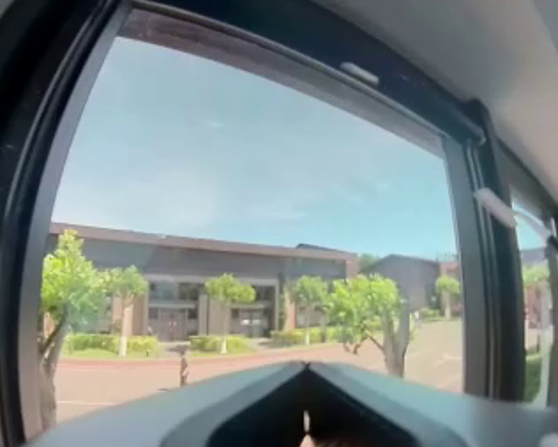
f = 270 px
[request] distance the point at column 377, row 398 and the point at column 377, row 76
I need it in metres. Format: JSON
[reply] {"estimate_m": 0.451}
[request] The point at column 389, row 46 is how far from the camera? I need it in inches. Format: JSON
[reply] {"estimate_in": 18.2}
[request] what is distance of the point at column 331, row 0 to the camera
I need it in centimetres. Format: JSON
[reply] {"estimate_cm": 38.7}
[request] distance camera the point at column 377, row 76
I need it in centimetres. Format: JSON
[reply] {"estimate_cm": 38.7}
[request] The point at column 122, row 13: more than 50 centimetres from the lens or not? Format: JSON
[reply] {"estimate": false}
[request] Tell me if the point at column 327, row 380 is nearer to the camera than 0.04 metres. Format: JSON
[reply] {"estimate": false}
